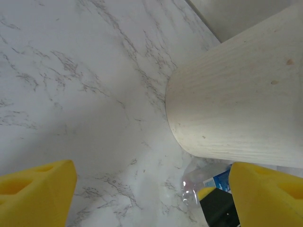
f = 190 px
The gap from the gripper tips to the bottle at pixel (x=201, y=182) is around 28.0 cm.
